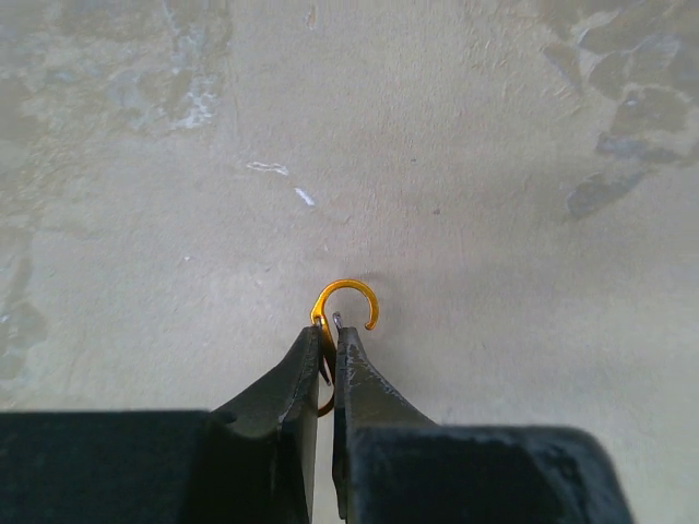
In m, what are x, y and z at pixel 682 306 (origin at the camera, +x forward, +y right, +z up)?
(0.169, 0.131, -0.016)

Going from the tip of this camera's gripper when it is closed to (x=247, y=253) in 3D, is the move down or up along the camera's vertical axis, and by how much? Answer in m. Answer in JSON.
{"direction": "up", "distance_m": 0.030}

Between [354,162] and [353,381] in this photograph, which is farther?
[354,162]

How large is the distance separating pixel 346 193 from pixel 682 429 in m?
0.165

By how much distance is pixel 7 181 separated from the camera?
0.177 m

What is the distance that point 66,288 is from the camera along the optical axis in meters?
0.176

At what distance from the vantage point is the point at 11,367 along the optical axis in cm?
17.7

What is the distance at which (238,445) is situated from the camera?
41 millimetres

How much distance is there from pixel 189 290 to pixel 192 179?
46 millimetres

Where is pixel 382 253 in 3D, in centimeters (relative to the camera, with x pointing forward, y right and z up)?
(17.2, 1.1, 0.5)

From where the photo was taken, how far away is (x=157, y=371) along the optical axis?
0.175 meters

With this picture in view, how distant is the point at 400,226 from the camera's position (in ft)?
0.564

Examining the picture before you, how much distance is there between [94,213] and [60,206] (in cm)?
1.5

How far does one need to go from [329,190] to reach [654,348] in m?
0.146

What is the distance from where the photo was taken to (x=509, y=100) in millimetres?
170

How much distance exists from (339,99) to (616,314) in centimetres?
14.2

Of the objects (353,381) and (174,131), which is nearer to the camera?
(353,381)

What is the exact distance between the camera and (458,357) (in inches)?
6.75

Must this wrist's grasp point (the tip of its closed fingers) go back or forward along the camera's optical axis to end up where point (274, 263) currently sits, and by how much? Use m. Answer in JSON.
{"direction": "forward", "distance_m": 0.025}

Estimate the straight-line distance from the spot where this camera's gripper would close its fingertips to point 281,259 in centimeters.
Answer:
4.3

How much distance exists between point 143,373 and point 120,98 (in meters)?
0.115

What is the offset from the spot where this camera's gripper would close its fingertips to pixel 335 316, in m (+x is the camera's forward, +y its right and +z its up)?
(0.023, 0.000, 0.005)

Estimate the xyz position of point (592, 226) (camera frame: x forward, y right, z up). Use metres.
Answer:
(0.170, 0.095, 0.016)

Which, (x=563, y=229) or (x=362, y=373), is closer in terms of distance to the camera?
(x=362, y=373)

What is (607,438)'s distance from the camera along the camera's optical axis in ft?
0.557
